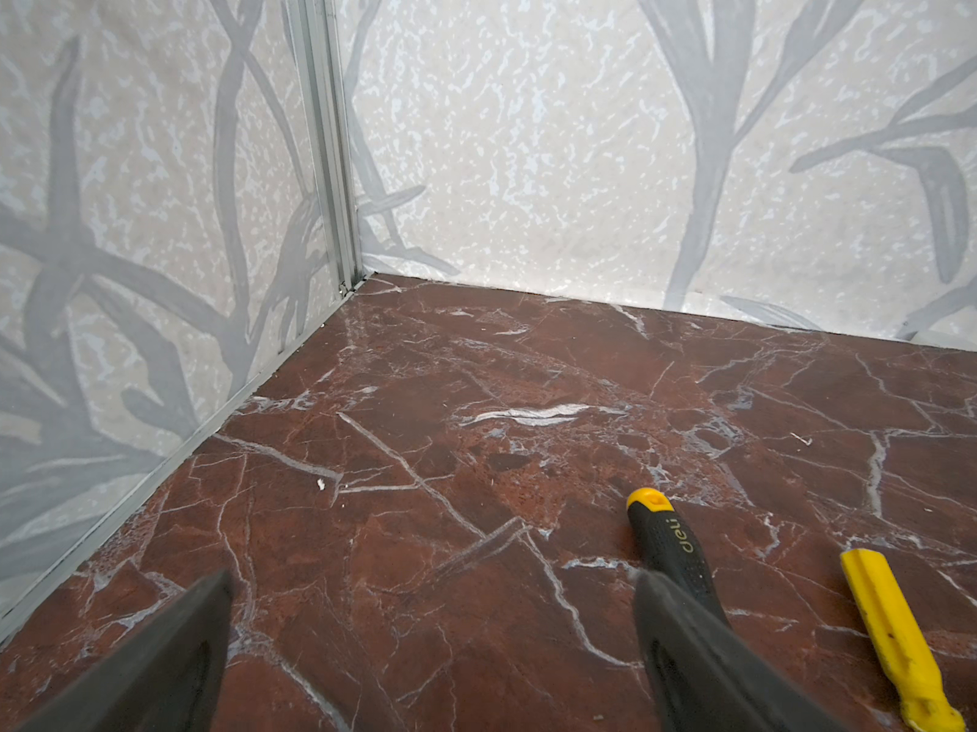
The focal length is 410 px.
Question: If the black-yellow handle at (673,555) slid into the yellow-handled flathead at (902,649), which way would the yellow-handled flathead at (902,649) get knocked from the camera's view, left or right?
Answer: Right

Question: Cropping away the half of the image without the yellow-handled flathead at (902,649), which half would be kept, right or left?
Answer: Right

